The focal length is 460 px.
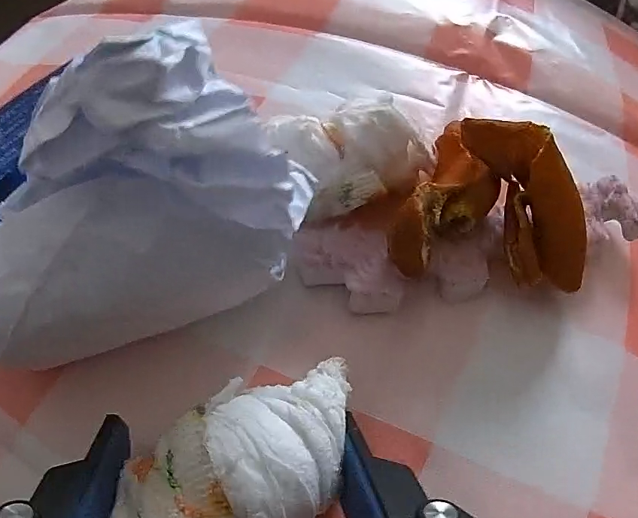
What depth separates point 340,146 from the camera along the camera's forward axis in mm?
145

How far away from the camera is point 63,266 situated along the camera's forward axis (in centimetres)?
10.1

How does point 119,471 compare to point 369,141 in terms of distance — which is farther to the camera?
point 369,141

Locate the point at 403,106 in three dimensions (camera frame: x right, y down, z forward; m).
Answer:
(0.040, -0.070, 0.203)

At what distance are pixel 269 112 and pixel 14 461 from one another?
0.173m

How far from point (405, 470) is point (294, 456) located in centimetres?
2.5

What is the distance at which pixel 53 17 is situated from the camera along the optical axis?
28.7cm

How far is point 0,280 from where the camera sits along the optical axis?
10.1 centimetres

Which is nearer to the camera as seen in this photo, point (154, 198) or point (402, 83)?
point (154, 198)

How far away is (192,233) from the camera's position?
0.321ft

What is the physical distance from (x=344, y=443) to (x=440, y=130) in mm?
142

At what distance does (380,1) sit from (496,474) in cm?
25.6

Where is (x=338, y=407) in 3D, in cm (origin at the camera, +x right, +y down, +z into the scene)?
(0.5, 3.6, 11.0)

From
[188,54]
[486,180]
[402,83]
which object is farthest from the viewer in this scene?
[402,83]

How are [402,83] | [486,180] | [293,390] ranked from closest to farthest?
1. [293,390]
2. [486,180]
3. [402,83]

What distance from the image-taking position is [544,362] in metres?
0.136

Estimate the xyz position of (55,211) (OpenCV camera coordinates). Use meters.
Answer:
(-0.064, -0.013, 0.102)

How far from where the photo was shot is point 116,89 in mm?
85

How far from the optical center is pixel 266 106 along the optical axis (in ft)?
0.666

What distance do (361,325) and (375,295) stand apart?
0.035 ft

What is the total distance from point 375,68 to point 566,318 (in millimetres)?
147

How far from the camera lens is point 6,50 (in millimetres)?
265

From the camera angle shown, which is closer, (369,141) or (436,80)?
(369,141)
